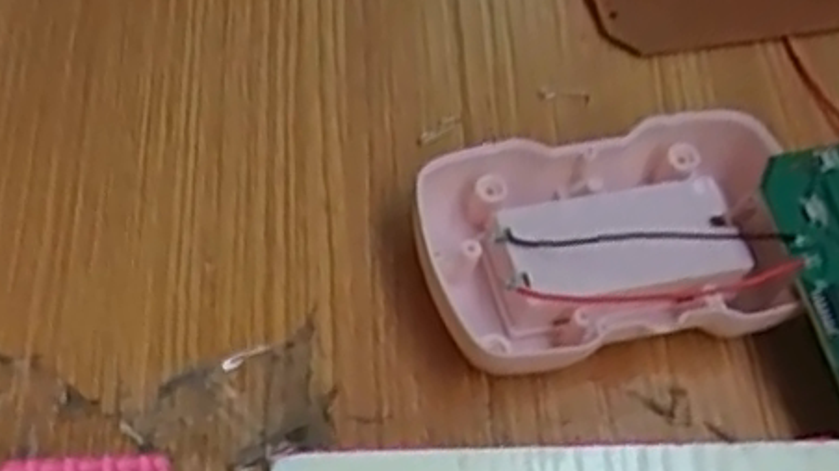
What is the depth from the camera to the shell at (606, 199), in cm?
24.0
